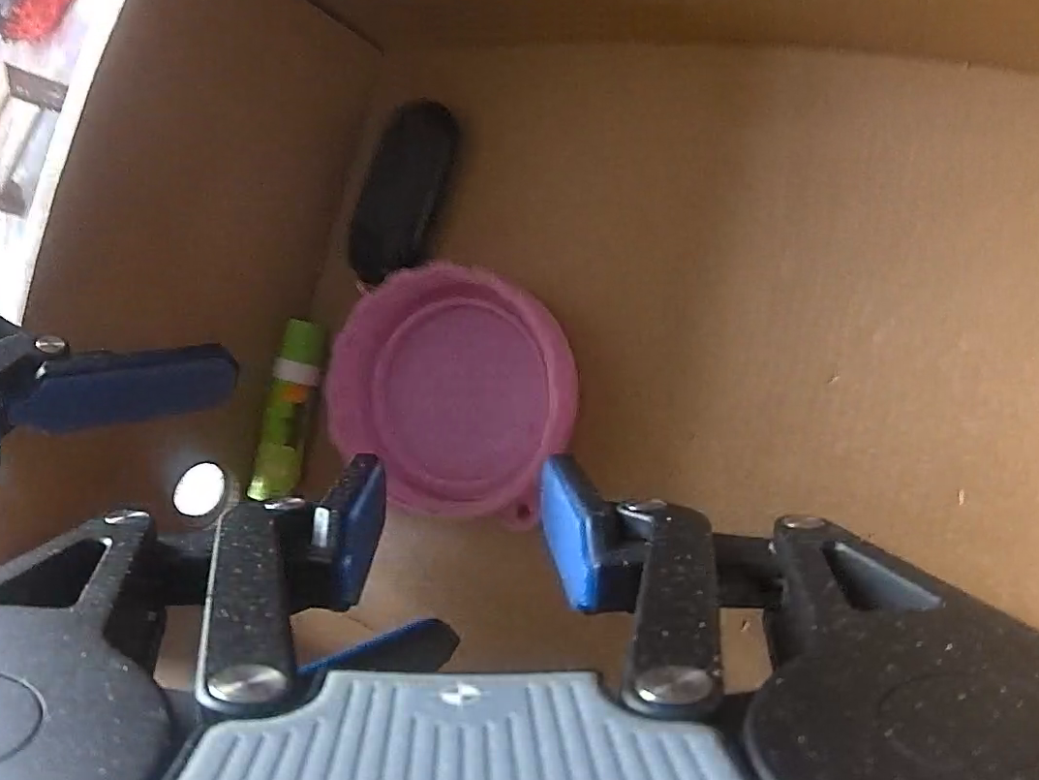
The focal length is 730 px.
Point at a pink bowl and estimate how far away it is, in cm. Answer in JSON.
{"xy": [451, 390], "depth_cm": 23.3}
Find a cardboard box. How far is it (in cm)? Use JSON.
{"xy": [887, 293], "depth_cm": 17.9}
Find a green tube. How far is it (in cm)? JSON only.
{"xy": [289, 409], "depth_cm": 26.0}
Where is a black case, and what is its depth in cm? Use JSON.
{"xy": [405, 191], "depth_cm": 25.7}
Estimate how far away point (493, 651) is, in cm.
22.1
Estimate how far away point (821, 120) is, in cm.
19.4
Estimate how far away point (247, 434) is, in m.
0.263
